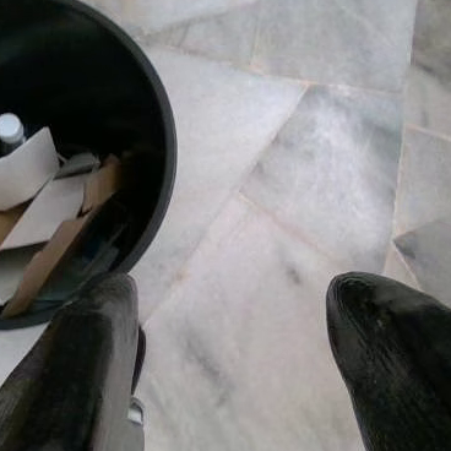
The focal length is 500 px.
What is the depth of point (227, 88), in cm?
70.9
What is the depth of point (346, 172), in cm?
70.3
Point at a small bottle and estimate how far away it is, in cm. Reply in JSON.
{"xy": [10, 128], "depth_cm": 55.4}
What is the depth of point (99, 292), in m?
0.08
